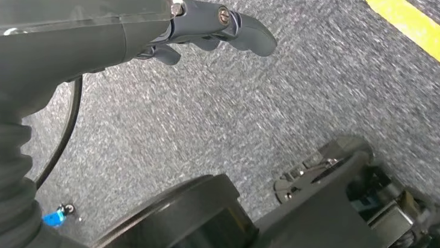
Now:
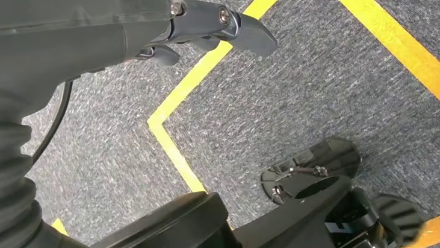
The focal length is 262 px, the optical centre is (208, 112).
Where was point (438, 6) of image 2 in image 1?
out of view
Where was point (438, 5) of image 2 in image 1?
out of view
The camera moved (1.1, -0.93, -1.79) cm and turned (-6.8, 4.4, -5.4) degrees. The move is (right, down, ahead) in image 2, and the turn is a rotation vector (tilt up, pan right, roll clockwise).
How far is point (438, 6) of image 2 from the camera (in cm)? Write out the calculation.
In image 1: out of view, so can't triangulate
Depth ≈ 13.1 cm
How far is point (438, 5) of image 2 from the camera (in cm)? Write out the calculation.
In image 1: out of view, so can't triangulate
Depth ≈ 13.1 cm
